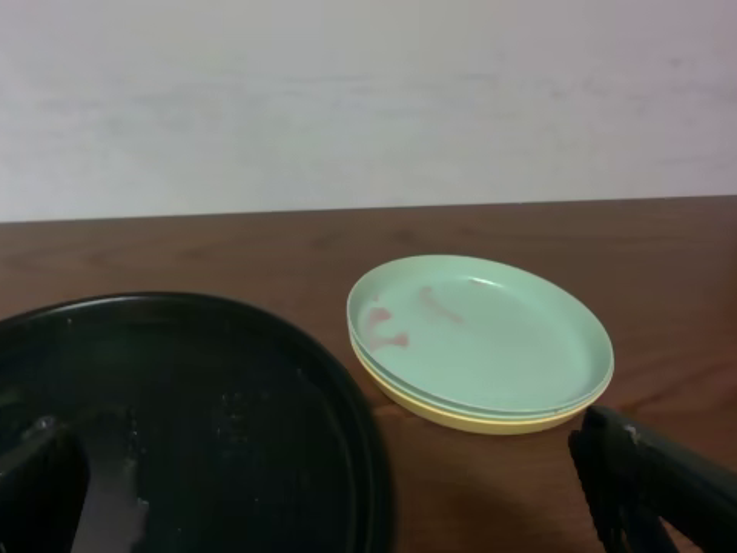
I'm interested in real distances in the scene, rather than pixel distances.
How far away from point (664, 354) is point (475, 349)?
143 millimetres

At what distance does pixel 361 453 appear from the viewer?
0.934 feet

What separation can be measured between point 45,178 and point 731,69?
0.803 m

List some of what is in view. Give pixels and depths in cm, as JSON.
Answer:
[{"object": "black tray", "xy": [137, 430], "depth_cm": 30.2}]

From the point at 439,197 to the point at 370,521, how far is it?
0.455 meters

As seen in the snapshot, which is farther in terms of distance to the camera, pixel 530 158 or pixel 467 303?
pixel 530 158

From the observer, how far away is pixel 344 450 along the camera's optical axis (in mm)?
296

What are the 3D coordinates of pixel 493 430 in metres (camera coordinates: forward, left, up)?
(0.313, -0.075, -0.094)

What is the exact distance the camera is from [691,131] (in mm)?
640

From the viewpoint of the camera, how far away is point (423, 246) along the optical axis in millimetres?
540

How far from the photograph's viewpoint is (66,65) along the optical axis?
49.1 cm

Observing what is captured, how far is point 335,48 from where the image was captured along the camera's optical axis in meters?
0.530

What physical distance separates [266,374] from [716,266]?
450 millimetres

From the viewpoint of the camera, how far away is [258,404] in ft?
1.072

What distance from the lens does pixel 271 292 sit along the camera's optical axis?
0.452 meters

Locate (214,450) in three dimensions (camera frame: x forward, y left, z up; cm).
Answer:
(29.3, 9.4, -10.6)

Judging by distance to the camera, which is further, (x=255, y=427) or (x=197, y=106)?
(x=197, y=106)

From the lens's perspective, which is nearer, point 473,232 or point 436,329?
point 436,329
